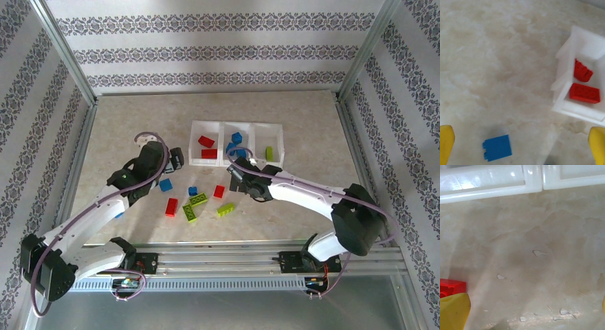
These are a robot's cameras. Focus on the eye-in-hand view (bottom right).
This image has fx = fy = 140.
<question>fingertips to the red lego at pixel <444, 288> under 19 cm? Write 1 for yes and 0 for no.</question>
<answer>1</answer>
